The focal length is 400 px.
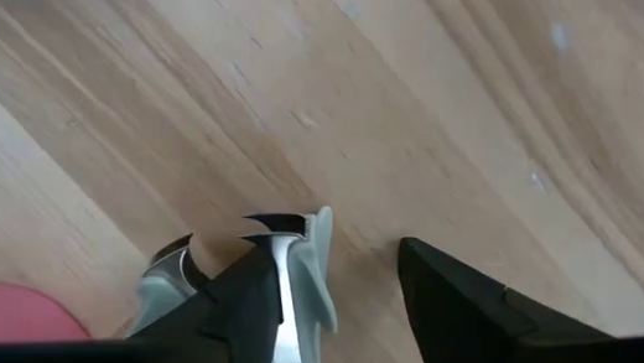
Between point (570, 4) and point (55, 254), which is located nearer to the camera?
point (570, 4)

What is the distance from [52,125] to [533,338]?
0.419ft

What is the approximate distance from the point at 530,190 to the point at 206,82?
0.296 ft

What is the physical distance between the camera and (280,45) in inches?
4.05

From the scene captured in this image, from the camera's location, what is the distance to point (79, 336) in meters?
0.123

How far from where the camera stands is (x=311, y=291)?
10.2 cm

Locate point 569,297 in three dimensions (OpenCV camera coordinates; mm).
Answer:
(67, 32, 109)

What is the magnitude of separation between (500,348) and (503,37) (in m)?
0.073

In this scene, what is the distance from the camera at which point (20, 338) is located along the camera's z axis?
0.367ft

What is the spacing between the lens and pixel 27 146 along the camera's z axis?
0.375ft

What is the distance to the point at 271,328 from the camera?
0.087m

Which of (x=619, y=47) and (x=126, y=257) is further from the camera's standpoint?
(x=126, y=257)

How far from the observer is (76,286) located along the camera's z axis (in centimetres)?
12.3

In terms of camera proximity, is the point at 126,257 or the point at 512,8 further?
the point at 126,257

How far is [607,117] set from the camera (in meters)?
0.100

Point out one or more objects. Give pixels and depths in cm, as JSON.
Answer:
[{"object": "small silvery stapler remover", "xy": [311, 269], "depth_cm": 10.0}]

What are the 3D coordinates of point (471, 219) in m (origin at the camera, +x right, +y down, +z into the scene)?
(0.040, 0.010, 0.108)

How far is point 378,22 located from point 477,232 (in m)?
0.060
